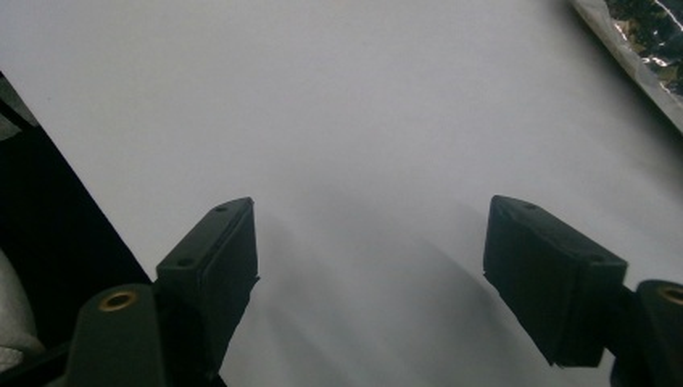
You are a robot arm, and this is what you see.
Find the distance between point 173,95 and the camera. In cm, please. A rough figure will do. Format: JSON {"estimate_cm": 17}
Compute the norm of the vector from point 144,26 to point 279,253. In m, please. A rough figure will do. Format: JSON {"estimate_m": 0.17}
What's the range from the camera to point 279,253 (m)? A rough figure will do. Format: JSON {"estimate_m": 0.12}
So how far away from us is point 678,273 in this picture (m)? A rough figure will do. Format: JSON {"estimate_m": 0.11}
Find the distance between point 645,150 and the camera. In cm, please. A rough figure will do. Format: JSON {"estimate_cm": 14}
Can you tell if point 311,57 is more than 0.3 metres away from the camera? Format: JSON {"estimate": false}
